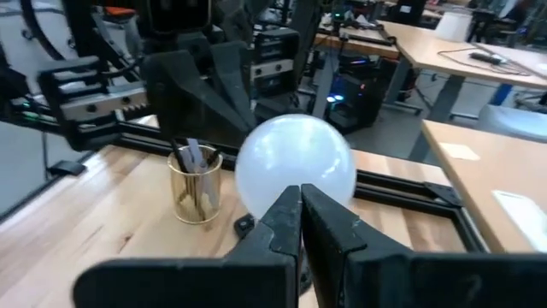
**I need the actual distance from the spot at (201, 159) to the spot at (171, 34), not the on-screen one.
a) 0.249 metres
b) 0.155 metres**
a)

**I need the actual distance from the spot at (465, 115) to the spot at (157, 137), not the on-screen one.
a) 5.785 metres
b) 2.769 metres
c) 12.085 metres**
b)

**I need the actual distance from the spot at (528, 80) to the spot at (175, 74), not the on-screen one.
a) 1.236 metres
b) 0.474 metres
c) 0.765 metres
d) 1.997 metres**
d)

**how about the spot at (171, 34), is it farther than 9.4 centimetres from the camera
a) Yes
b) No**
a)

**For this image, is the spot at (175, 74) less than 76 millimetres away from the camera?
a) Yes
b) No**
b)

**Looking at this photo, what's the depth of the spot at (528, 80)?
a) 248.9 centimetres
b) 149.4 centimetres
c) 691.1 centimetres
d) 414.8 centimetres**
b)

